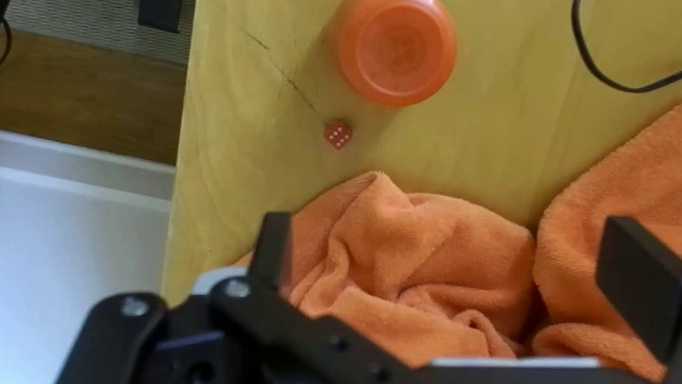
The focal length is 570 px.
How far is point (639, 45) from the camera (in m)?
0.399
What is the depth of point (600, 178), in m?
0.414
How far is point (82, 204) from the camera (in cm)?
105.7
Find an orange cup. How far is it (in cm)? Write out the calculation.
Position in the image: (393, 38)
Endpoints: (340, 70), (449, 15)
Apparent size = √((449 - 340)² + (70 - 15)²) = 122 px
Real size ≈ 6.0 cm
Distance from the camera = focal length × real size / apparent size = 570 × 6.0 / 122 = 28.0 cm
